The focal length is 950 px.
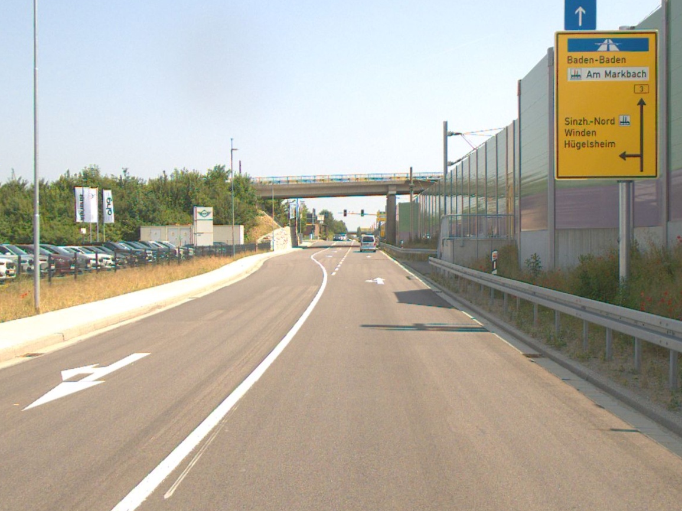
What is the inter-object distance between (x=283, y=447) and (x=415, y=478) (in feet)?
4.82

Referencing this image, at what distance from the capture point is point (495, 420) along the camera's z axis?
8.86 m

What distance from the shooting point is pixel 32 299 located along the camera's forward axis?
20791 millimetres

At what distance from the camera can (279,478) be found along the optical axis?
6.61m

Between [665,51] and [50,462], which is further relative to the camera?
[665,51]

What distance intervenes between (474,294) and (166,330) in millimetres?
11896

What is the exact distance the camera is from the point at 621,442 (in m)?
7.85

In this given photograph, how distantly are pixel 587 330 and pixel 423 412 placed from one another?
5658mm

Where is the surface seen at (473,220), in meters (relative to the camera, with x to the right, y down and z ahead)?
(5.53, -1.38, 39.62)

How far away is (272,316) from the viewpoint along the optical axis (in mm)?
20981

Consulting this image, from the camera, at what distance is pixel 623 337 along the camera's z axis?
13444mm

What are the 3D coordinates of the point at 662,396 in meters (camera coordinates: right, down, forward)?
(3.38, 1.41, 9.91)

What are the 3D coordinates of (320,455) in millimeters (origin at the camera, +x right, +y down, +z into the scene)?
(-159, 1470, 7356)

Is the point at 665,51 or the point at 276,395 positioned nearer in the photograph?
the point at 276,395

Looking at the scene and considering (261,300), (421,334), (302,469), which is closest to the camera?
(302,469)

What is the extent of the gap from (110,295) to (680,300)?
57.2ft

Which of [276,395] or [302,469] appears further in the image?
[276,395]

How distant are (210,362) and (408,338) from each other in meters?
4.44

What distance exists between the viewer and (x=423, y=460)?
23.8ft

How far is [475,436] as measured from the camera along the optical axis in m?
8.10

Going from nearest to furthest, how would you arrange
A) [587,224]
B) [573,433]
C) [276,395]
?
[573,433] < [276,395] < [587,224]

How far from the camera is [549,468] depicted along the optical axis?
6908 millimetres

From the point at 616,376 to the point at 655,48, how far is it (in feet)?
26.5
